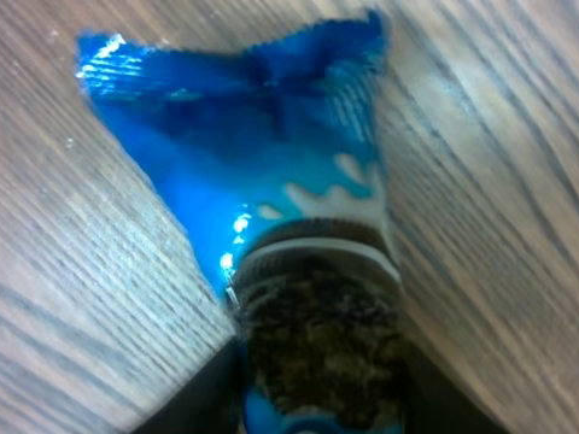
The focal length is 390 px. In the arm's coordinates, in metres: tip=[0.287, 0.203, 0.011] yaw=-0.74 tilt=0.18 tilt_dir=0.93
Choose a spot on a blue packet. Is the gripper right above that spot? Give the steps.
Blue packet: pixel (243, 127)
Going straight down, the gripper lands at: (322, 316)
Error right in the image ≈ -0.017 m
Error up in the image ≈ 0.055 m
Image right, in the arm's axes = (cos(yaw), sin(yaw)) = (cos(-0.74), sin(-0.74)) = (0.738, -0.674)
Image up, in the arm's axes = (-sin(yaw), cos(yaw)) = (0.674, 0.738)
Move = error right × image right + error up × image up = -0.017 × (0.738, -0.674) + 0.055 × (0.674, 0.738) = (0.025, 0.052) m
Goal = tip + move = (0.287, 0.203) + (0.025, 0.052) = (0.312, 0.255) m
Length of the move = √(0.025² + 0.052²) = 0.058 m
Lined up (within 0.02 m)? 0.058 ≥ 0.02, so no
